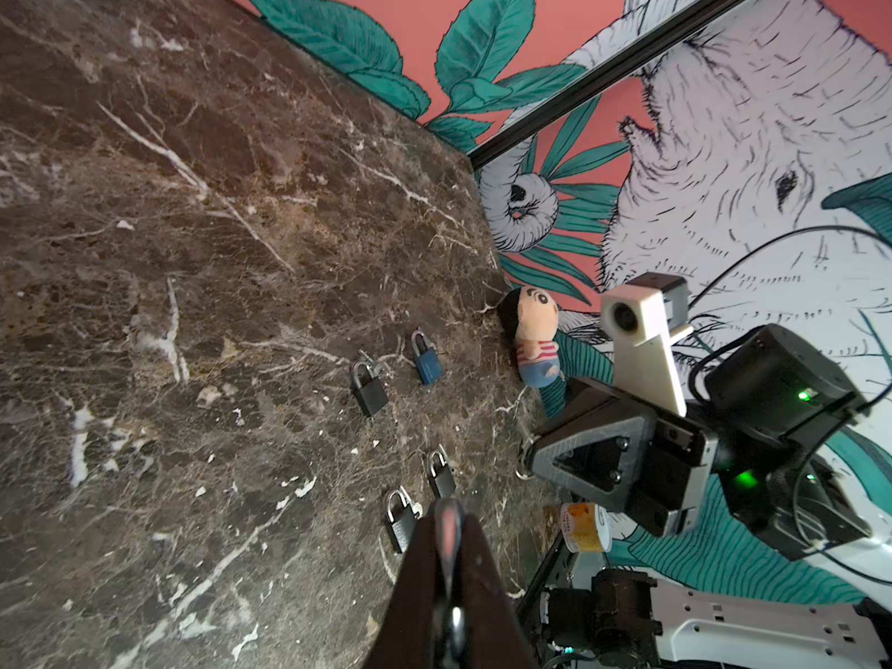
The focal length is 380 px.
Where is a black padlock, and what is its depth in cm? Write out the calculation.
Position in the image: (367, 389)
Opposite edges: (354, 363), (380, 410)
Span in pixels = √((380 - 354)² + (410 - 363)²) = 54 px
Physical span ≈ 5.2 cm
Depth = focal length × physical span / span in pixels = 380 × 5.2 / 54 = 36.6 cm
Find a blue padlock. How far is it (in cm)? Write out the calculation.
Position in the image: (428, 363)
Opposite edges: (416, 330), (434, 382)
Span in pixels = √((434 - 416)² + (382 - 330)²) = 55 px
Physical span ≈ 6.8 cm
Depth = focal length × physical span / span in pixels = 380 × 6.8 / 55 = 47.0 cm
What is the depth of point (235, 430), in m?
0.278
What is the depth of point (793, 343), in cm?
26.9
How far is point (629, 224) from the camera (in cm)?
73.6
